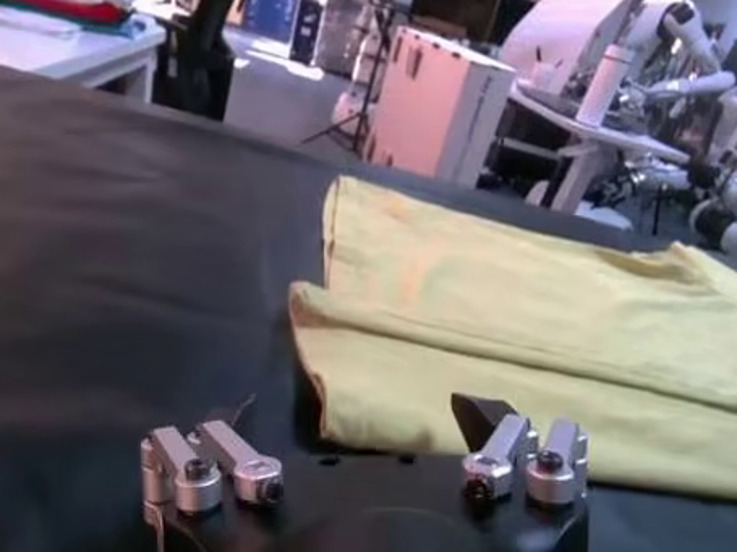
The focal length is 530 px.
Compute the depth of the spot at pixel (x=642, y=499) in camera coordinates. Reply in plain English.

It's about 26.2 centimetres away.

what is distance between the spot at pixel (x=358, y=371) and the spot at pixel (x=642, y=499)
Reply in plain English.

My estimate is 14.9 centimetres.

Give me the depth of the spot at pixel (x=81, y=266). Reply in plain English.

The camera is 28.9 centimetres from the spot at pixel (x=81, y=266).

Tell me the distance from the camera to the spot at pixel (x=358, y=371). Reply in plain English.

Approximately 27.3 centimetres.

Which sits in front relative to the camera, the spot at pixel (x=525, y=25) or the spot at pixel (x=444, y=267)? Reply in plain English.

The spot at pixel (x=444, y=267), I think.

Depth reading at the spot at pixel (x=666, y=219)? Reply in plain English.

I'd say 394.8 centimetres.

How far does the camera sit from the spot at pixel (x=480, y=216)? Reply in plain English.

It's about 55.2 centimetres away.

